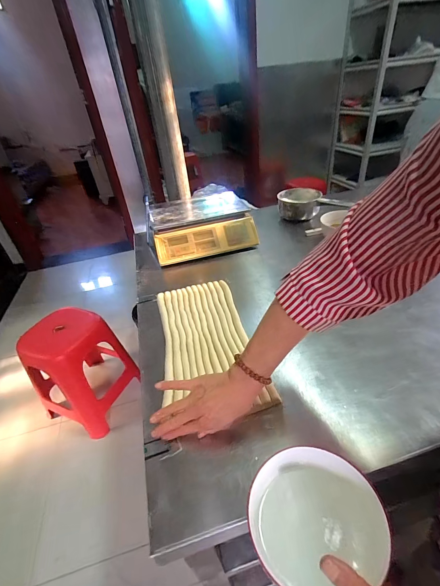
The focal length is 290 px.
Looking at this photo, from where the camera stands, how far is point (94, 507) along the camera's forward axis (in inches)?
44.97

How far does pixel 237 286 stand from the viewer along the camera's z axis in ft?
2.609

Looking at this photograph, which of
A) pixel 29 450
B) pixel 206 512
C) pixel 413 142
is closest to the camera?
pixel 206 512

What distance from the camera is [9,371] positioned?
1746 mm

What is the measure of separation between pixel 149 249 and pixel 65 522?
1111 mm

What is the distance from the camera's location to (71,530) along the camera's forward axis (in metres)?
1.081

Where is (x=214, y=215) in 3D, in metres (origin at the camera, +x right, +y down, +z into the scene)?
(-0.018, -0.263, 0.965)

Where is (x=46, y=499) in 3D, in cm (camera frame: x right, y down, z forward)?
(-72.1, 86.0, 118.7)

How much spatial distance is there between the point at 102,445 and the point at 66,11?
227.0cm

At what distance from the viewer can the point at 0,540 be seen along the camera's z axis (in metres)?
1.087

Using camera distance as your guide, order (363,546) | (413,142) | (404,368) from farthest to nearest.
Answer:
(413,142), (404,368), (363,546)

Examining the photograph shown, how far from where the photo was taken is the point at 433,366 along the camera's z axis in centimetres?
53.1

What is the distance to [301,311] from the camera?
36.7 cm

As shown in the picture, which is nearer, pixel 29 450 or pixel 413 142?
pixel 29 450

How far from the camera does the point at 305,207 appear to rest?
1.099 m

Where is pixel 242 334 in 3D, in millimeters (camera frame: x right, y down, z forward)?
(51, 91, 624)

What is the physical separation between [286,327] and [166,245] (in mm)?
643

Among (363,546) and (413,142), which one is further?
(413,142)

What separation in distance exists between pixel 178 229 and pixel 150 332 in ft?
1.285

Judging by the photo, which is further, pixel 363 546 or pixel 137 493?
pixel 137 493

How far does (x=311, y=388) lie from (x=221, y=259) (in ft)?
1.801

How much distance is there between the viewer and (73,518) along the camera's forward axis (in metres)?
1.116

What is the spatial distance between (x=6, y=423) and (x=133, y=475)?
2.487ft
